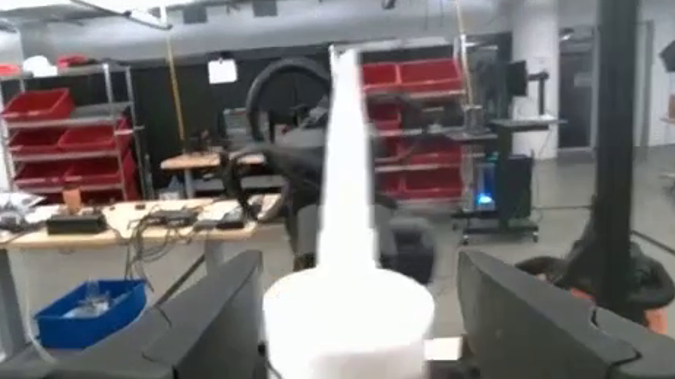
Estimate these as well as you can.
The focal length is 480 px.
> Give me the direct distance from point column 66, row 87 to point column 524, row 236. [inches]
175.8
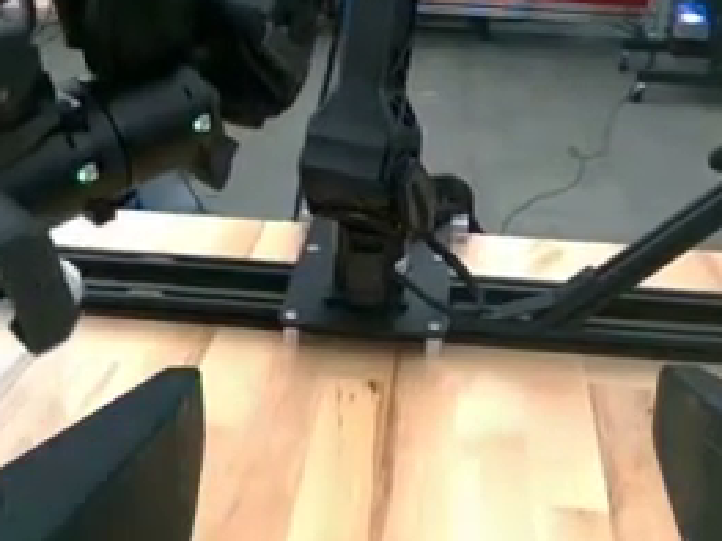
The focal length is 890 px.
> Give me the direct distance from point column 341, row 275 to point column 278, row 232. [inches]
6.2
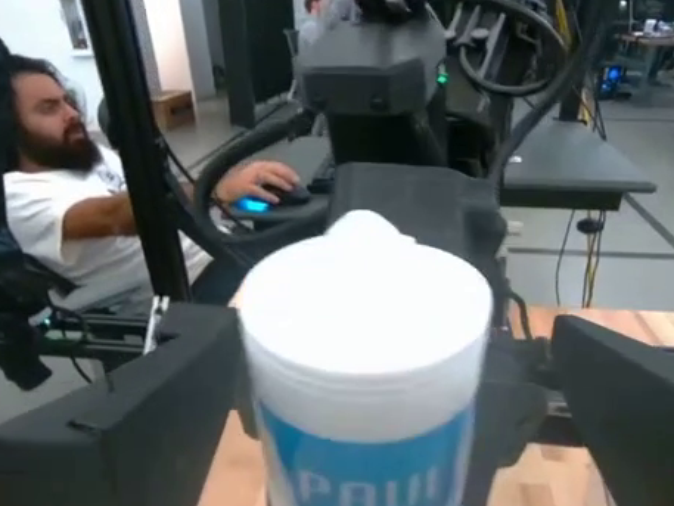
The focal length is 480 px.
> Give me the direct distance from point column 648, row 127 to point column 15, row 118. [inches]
222.6
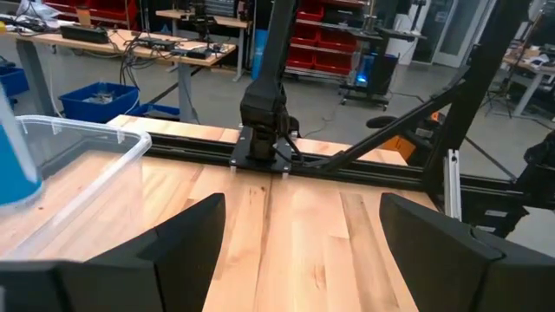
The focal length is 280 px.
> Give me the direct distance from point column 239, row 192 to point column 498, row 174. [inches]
117.9
